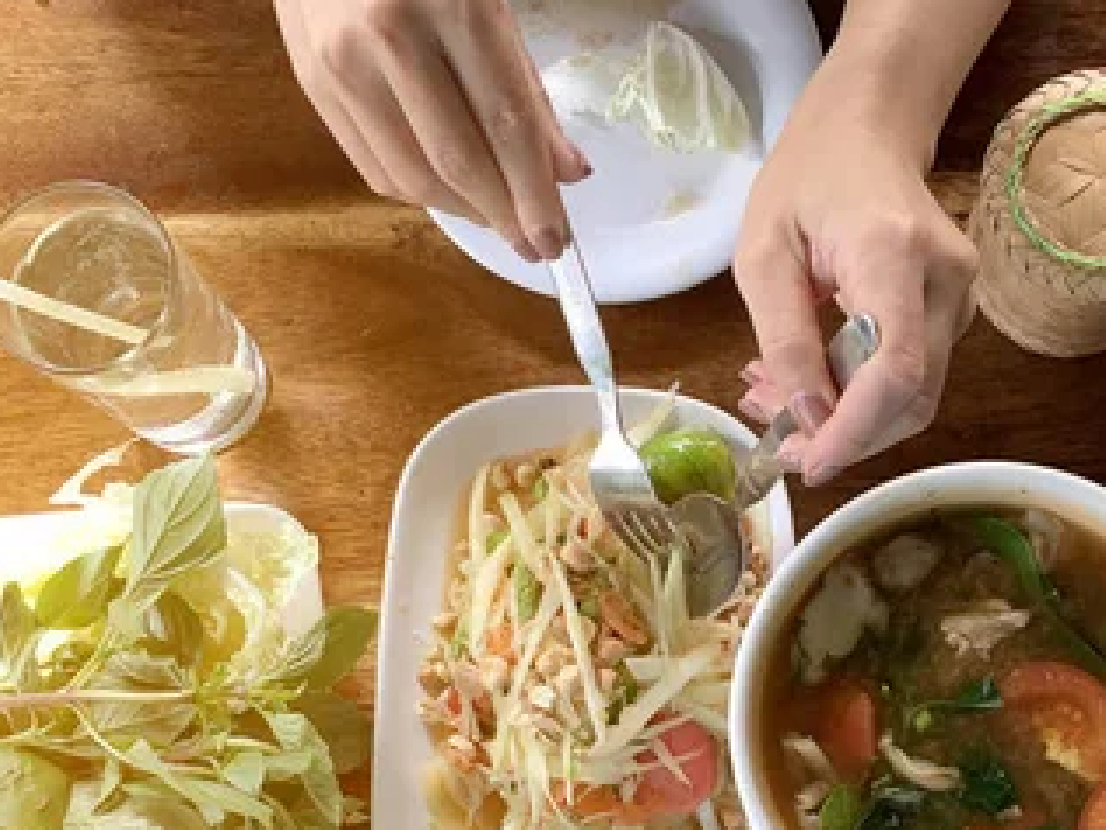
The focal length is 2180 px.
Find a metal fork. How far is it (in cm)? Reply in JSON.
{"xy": [614, 443], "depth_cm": 79.4}
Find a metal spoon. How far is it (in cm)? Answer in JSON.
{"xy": [754, 485], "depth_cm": 77.4}
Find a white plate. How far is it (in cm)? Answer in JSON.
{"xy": [411, 754], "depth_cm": 81.8}
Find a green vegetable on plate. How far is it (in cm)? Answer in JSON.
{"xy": [152, 758], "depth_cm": 72.7}
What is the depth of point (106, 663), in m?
0.738
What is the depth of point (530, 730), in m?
0.802
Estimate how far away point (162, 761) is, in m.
0.733
